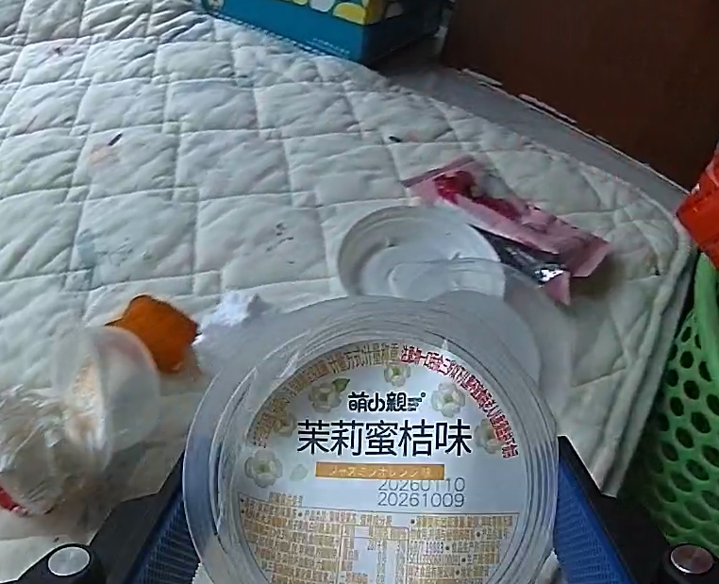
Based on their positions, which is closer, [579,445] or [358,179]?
[579,445]

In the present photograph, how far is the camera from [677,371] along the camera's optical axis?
1.067ft

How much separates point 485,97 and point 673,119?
6.89 inches

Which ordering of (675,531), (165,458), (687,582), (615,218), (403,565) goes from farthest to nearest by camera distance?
(615,218)
(675,531)
(165,458)
(403,565)
(687,582)

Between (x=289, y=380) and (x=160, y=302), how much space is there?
205mm

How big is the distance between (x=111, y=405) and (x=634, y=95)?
463 millimetres

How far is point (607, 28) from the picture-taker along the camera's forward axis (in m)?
0.426

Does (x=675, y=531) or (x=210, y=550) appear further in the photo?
(x=675, y=531)

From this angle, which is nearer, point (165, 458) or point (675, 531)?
point (165, 458)

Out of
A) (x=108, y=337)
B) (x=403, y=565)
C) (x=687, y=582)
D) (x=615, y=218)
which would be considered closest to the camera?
(x=687, y=582)

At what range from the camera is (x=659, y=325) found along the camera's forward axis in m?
0.346

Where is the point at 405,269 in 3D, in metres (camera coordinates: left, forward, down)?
(-0.027, 0.337, -0.013)

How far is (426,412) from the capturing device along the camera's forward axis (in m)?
0.102

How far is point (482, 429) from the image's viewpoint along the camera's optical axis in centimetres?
10.0

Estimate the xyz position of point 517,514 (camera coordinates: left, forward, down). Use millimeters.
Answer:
(-28, 95, 39)

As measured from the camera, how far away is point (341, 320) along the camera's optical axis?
0.359 feet

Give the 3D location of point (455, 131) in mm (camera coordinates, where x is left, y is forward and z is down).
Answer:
(-77, 453, -130)

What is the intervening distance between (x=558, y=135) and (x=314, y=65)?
226mm

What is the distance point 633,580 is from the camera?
0.066 m

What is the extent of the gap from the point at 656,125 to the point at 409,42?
0.253 meters

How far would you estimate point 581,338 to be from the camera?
0.325 meters

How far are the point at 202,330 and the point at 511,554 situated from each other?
0.562 feet

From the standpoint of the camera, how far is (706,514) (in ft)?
0.939
